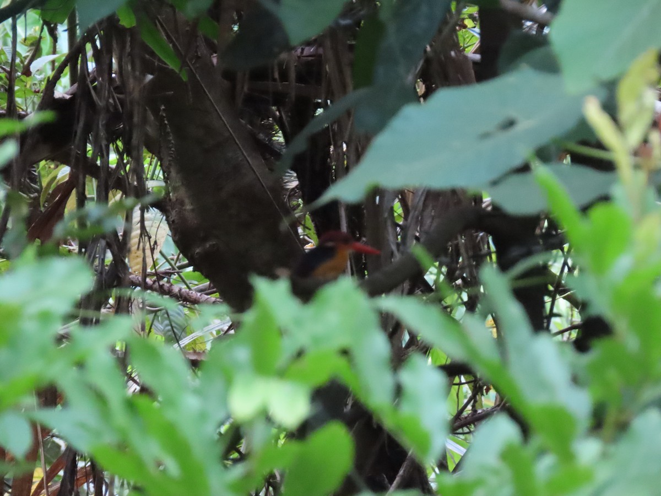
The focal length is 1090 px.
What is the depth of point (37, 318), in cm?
74.0
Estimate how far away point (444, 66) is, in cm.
127.1
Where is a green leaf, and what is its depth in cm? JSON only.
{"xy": [465, 134], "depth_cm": 85.3}
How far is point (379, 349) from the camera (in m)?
0.738
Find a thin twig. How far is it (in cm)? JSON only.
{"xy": [231, 132], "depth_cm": 142.9}
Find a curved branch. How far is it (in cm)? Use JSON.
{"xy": [429, 244], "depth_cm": 110.4}
